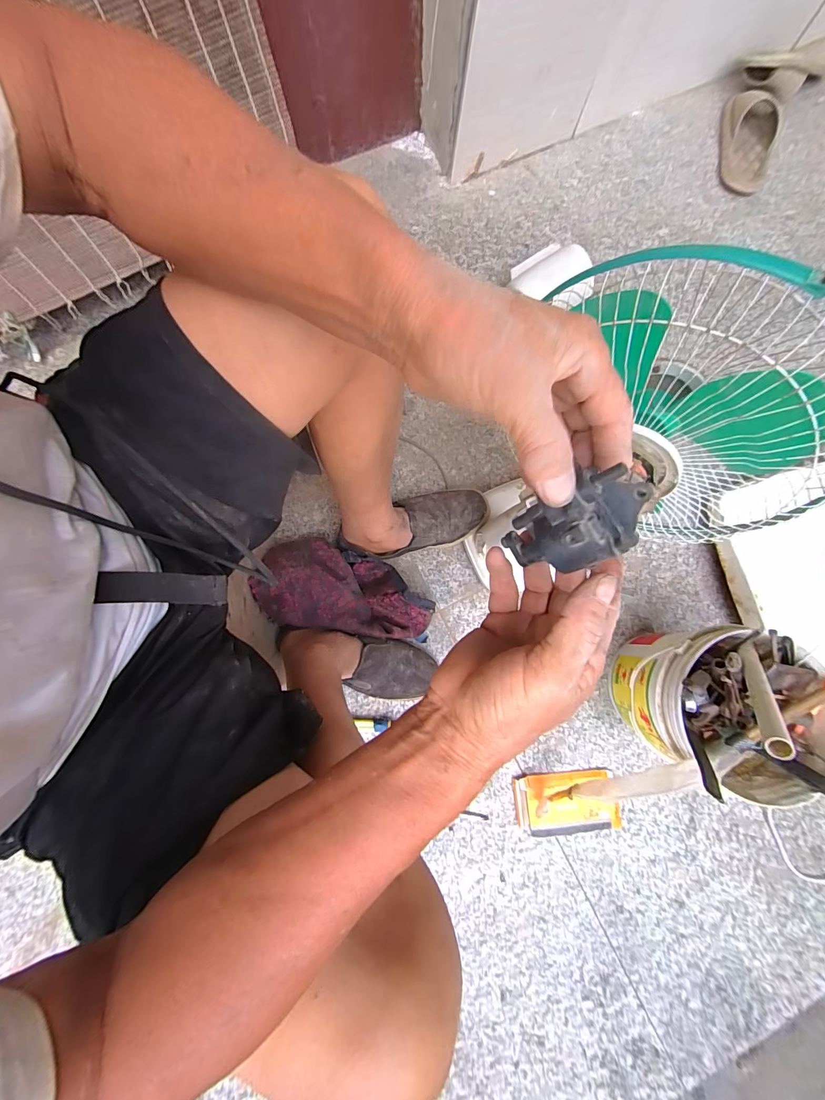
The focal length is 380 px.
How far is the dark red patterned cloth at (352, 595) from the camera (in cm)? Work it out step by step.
Opposite edges: (248, 578), (434, 603)
Actual size ≈ 29.7 cm
Apparent size = √((434 - 248)² + (603 - 578)²) = 188 px
Distance from the camera = focal length · actual size / apparent size = 380 · 29.7 / 188 = 60.0 cm
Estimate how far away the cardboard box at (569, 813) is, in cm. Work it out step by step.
Opposite edges: (516, 817), (619, 805)
Actual size ≈ 16.4 cm
Apparent size = √((619 - 516)² + (817 - 805)²) = 104 px
Distance from the camera = focal length · actual size / apparent size = 380 · 16.4 / 104 = 59.9 cm
